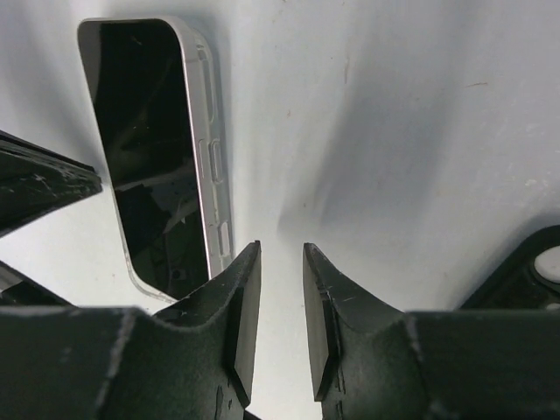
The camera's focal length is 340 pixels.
- distance camera point (x=269, y=162)
Tell me briefly.
- Approximately 15.8 cm.
- Depth to point (x=8, y=200), please. Answer in a sentence.
- It's about 17.4 cm away.
- Tell me the distance from the viewpoint to point (x=270, y=393). Answer in a sentence.
- The camera is 21.7 cm from point (x=270, y=393).
- Would you say point (x=17, y=210) sits under 43 cm away from the camera?
- yes
- Am I right that point (x=29, y=220) is closer to the camera than point (x=113, y=233), or not?
- yes
- Any idea how far point (x=14, y=181) is from point (x=29, y=220)? Answer in a sentence.
- That's roughly 2.4 cm.
